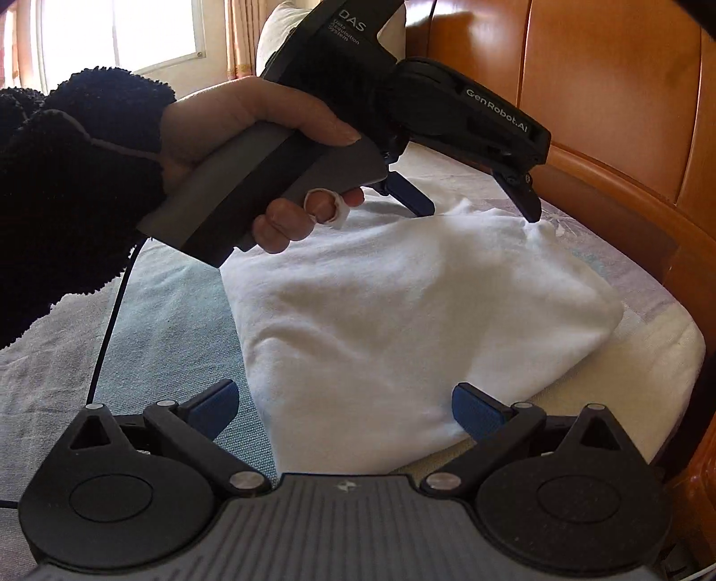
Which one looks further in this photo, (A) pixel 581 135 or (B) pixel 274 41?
(B) pixel 274 41

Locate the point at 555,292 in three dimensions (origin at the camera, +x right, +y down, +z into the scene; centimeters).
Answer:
(11.8, -0.8, 16.1)

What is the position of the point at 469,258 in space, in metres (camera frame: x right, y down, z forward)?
(0.074, -0.030, 0.191)

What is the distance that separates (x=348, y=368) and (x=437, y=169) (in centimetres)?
38.3

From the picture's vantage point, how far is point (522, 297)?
0.169 metres

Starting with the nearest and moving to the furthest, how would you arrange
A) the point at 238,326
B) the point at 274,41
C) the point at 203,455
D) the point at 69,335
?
the point at 203,455, the point at 238,326, the point at 69,335, the point at 274,41

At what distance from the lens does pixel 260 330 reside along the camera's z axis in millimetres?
165

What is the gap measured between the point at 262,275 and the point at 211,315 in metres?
0.054

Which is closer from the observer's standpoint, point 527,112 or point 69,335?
point 69,335

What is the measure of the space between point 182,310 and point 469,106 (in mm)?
225

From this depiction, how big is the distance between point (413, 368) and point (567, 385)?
0.300 ft

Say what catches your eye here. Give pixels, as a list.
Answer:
- headboard (603, 90)

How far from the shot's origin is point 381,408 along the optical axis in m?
0.137

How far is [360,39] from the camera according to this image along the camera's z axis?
0.093m

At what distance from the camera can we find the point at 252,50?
1.707 meters

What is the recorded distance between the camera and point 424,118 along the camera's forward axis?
0.111 metres

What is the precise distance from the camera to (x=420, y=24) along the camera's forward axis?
1.575 ft

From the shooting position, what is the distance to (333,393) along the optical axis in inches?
5.55
